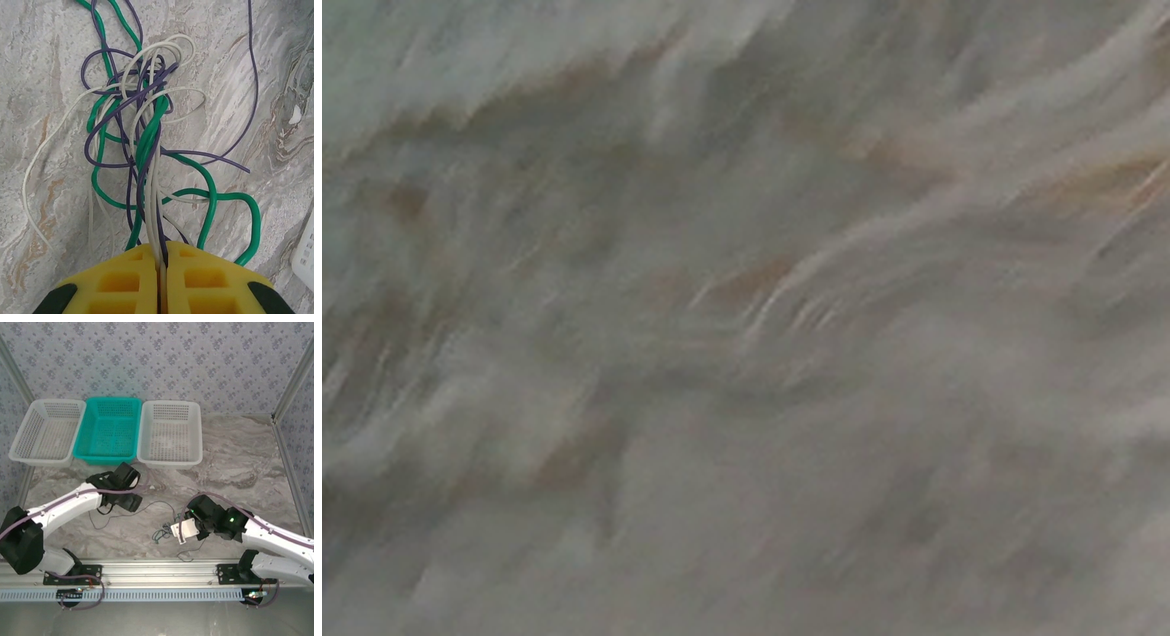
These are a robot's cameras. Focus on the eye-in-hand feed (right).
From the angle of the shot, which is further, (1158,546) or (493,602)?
(493,602)

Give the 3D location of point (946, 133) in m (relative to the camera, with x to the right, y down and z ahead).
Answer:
(0.028, -0.025, 0.176)

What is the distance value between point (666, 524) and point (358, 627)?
5.1 cm

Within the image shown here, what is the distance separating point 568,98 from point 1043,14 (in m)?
0.068

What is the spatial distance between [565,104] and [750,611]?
0.077 meters

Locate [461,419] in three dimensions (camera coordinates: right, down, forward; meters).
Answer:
(-0.041, 0.015, 0.191)

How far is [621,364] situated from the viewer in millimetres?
185

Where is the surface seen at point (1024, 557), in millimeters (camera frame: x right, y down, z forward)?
(38, 33, 169)

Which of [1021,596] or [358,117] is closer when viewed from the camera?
[1021,596]

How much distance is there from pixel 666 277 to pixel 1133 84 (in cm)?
7.0

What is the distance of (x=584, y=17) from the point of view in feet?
0.627

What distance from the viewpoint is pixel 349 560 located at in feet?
0.635

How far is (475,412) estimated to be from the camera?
0.190 meters

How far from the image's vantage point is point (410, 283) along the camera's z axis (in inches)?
7.65

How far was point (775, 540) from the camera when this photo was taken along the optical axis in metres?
0.178

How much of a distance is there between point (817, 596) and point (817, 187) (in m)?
0.057

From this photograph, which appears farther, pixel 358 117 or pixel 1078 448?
pixel 358 117

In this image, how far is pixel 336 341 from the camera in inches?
7.74

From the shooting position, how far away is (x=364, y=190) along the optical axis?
19.7 centimetres

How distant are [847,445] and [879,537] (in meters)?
0.014

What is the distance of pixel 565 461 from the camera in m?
0.186
